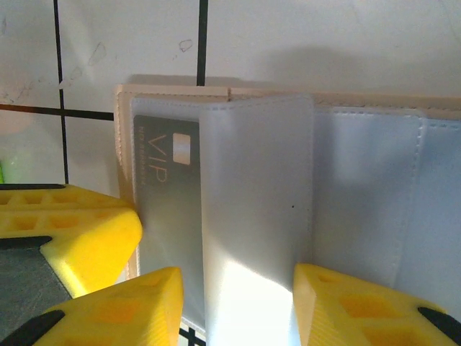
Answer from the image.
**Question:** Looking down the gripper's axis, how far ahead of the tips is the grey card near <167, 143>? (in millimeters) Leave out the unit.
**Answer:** 34

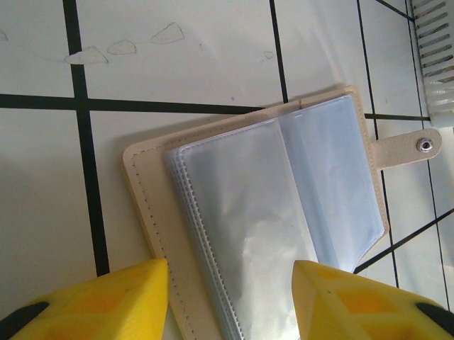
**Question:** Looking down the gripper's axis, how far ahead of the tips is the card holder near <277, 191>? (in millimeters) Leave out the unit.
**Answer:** 43

